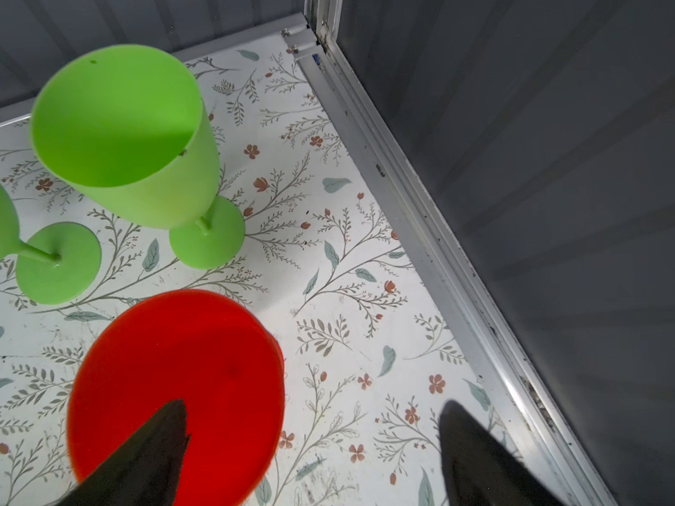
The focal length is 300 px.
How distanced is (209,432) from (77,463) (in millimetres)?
47

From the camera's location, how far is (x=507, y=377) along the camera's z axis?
0.326 meters

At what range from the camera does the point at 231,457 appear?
116mm

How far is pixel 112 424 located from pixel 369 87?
43.4 cm

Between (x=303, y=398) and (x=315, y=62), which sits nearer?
(x=303, y=398)

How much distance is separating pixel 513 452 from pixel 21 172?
1.784ft

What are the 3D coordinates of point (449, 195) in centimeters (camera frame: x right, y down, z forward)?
(13.0, -6.4, 36.9)

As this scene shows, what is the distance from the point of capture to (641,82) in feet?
0.597

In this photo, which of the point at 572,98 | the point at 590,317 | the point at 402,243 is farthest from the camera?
the point at 402,243

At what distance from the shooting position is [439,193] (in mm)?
384

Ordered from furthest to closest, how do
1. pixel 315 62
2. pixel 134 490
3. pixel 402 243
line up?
pixel 315 62 → pixel 402 243 → pixel 134 490

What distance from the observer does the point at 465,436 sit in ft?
0.272

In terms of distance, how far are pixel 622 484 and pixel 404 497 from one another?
0.732ft

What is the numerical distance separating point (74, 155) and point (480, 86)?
0.303 m

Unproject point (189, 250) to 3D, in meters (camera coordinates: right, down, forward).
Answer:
(-0.150, -0.003, 0.295)

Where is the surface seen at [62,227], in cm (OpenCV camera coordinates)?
(-27.5, -2.4, 28.2)

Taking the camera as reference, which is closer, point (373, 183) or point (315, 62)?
point (373, 183)

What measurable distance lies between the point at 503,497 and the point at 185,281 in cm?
28.8

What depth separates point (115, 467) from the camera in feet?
0.215

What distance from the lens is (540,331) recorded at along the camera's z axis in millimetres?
331

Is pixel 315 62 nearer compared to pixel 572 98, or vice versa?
pixel 572 98

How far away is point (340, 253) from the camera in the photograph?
31.9 cm

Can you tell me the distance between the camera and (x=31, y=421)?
0.786ft
